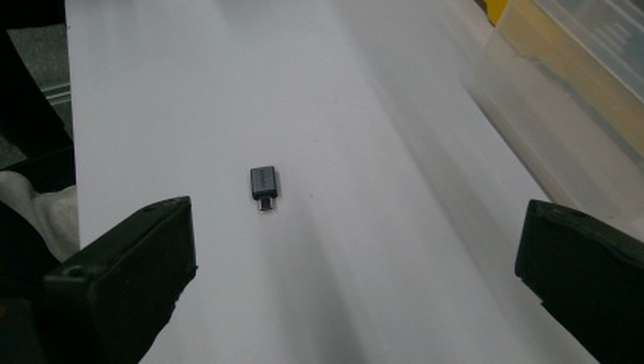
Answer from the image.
<question>Give me the range from the camera to the small grey adapter. Reply in plain English.</question>
<answer>It's roughly 7.6 in from the lens.</answer>
<question>What's the real length of the small grey adapter, longest dimension? Reply in plain English.</question>
<answer>Best guess, 1.0 in.</answer>
<question>For a 1 in opening, is the small grey adapter narrow enough?</question>
<answer>yes</answer>
